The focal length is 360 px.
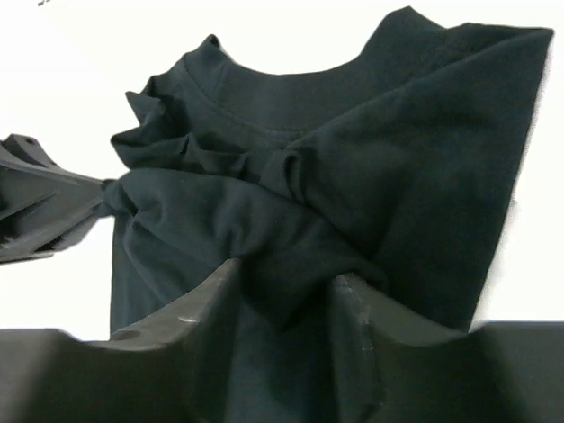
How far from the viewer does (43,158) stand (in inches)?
10.54

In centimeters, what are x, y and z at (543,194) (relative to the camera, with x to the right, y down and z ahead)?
(8.6, -0.6, 11.4)

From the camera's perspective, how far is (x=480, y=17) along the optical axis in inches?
5.04

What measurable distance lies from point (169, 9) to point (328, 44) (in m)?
0.164

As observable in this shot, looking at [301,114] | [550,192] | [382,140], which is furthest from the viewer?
[301,114]

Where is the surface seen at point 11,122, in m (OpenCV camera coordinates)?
(-0.457, -0.150, 0.593)

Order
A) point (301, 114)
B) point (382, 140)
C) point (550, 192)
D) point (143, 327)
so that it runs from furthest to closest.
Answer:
point (301, 114) > point (382, 140) > point (550, 192) > point (143, 327)

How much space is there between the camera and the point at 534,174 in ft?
0.381

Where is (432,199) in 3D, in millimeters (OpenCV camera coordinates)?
(56, -5, 131)

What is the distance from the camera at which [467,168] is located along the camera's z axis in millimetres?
127

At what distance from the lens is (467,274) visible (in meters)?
0.129

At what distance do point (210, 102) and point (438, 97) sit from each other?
128mm

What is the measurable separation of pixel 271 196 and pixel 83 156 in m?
0.354

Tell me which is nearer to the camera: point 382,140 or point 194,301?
point 194,301

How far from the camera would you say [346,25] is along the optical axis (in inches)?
6.55

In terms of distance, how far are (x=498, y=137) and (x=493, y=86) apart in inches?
0.70

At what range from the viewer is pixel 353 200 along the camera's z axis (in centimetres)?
13.8

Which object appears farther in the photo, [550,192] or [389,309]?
[550,192]

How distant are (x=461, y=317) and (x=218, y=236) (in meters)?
0.100

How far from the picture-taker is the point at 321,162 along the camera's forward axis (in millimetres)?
146

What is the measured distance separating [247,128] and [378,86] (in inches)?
2.83

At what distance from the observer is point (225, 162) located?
18.6cm

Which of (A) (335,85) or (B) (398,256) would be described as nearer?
(B) (398,256)
